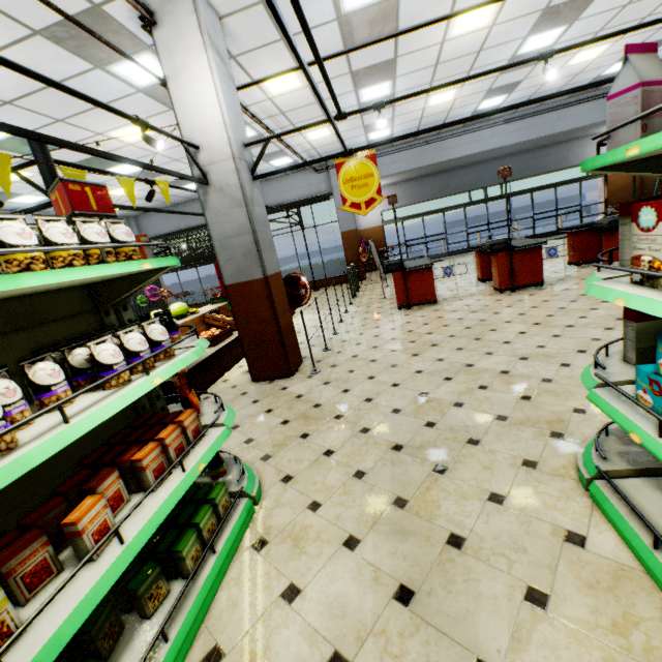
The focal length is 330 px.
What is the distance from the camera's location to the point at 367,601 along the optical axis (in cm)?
173

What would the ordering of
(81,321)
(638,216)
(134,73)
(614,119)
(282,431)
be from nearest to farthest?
(638,216), (614,119), (81,321), (282,431), (134,73)

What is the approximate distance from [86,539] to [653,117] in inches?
124

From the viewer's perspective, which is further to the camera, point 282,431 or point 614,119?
point 282,431

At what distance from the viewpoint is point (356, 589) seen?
5.90 ft

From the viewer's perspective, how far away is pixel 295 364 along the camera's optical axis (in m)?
5.25

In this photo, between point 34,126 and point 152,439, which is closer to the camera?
point 152,439

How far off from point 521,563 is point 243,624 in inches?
59.2

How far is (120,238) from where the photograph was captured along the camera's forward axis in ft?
5.91

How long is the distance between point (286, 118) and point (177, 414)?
331 inches

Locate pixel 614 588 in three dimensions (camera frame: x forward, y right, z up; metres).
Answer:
(1.55, 1.33, -1.21)

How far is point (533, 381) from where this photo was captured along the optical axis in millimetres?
3492

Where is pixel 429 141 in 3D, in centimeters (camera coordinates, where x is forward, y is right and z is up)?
(1288, 384, 738)

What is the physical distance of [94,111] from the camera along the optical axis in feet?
19.9

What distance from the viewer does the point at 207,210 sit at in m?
4.54

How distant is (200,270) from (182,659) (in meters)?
75.7

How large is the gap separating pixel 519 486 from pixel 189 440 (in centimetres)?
220

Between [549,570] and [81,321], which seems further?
[81,321]

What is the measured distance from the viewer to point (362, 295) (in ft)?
36.0

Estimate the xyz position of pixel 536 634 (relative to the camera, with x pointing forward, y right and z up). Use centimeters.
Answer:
(145, 90, -133)

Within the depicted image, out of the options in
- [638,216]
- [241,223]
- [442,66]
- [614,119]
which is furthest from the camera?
[442,66]

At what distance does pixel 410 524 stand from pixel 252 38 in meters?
6.60

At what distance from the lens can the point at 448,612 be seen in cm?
160
